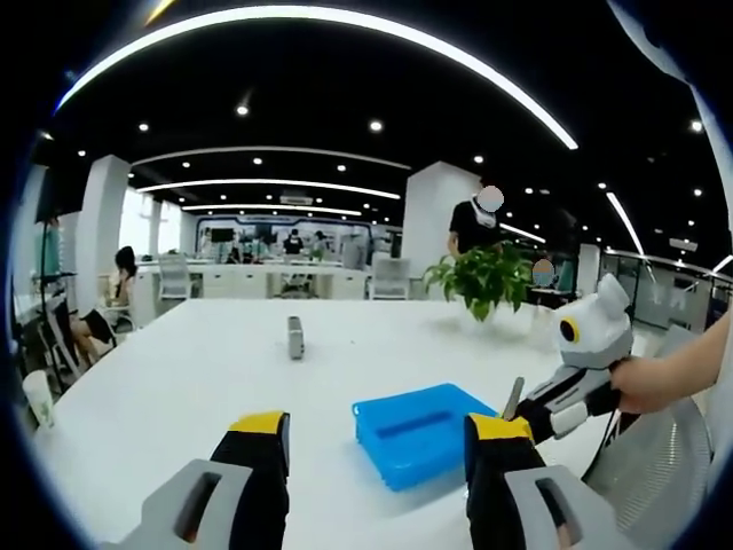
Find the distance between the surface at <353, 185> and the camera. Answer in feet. 16.2 feet
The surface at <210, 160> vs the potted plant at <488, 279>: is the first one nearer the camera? no
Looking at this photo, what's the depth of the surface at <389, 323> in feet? 2.8 feet
